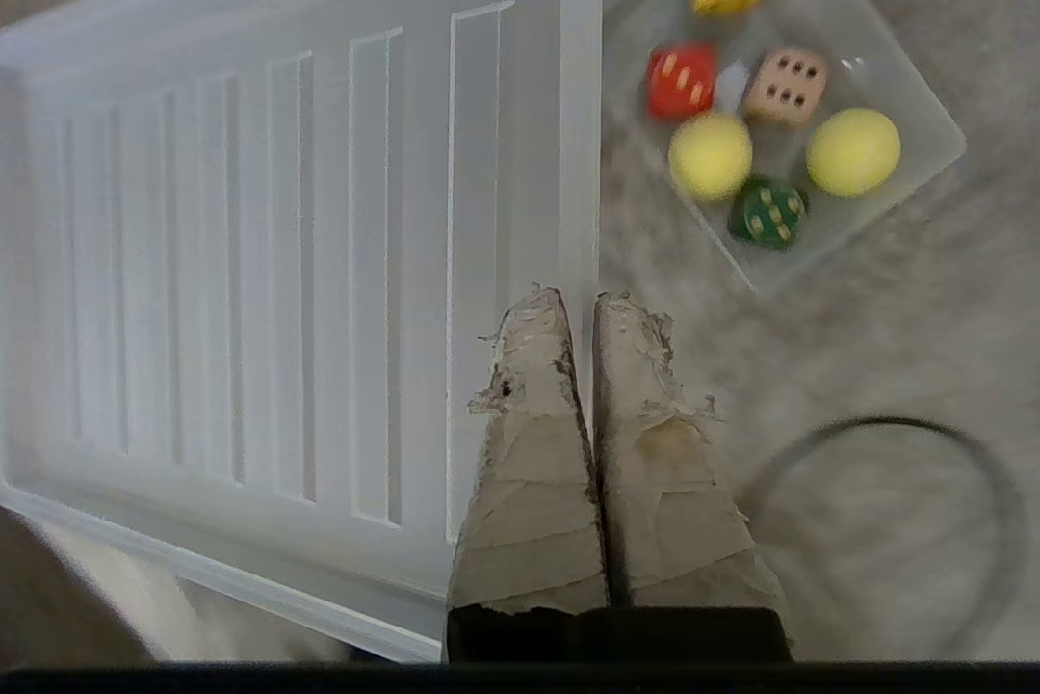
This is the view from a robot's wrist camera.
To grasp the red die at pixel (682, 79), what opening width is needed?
52 mm
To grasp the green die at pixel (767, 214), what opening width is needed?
56 mm
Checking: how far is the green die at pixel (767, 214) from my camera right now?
496 mm
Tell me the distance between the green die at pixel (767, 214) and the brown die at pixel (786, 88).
96 mm
